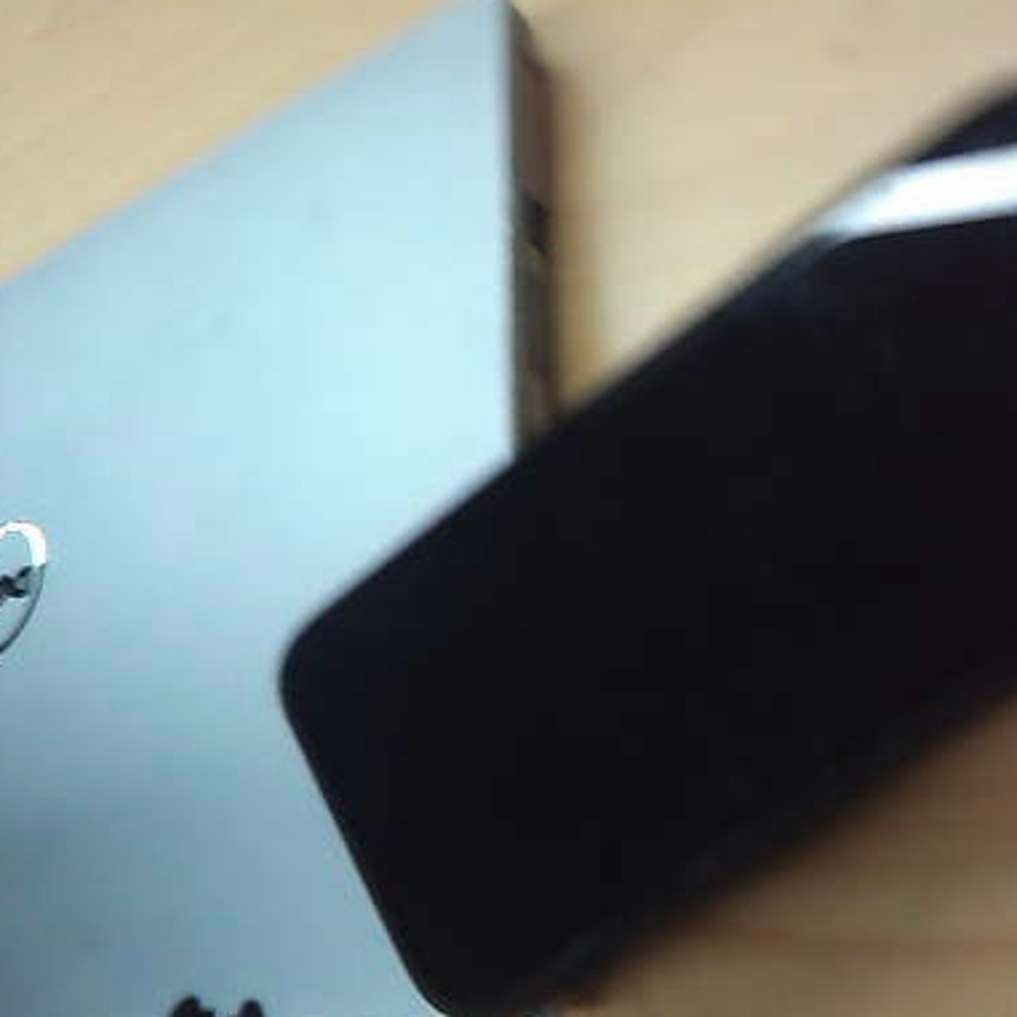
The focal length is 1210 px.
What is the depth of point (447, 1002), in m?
0.181
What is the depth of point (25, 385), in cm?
35.2
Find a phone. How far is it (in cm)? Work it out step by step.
Position in the image: (884, 489)
Endpoints: (657, 354), (920, 747)
Size in the image = √((920 - 657)² + (747 - 354)²) = 473 px
Physical size ≈ 7.5 cm
Distance = focal length · physical size / size in the image = 1210 · 7.5 / 473 = 19.2 cm
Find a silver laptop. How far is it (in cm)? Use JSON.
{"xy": [12, 810], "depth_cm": 28.7}
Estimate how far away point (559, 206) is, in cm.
26.8
